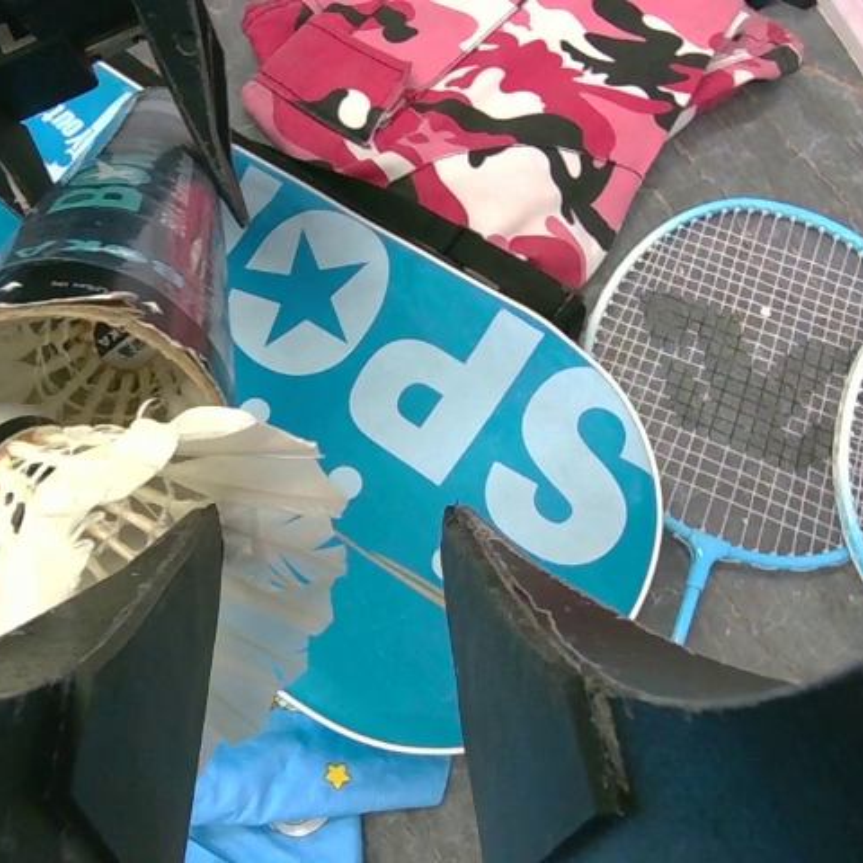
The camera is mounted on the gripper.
The blue cloth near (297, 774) on the left side of the tool?
Answer: Yes.
In this picture, the pink camouflage bag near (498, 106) is left of the gripper or right?
Answer: Right.
How deep is the blue cloth relative to the fingertips, in the gripper's pointing direction?
Answer: 2.4 cm.
Robot, how far are your fingertips from the white feather shuttlecock near (76, 493)?
Answer: 4.7 cm.
If the hand keeps moving straight where it points, how far until the fingertips are level with the pink camouflage bag?
Answer: 39.3 cm.
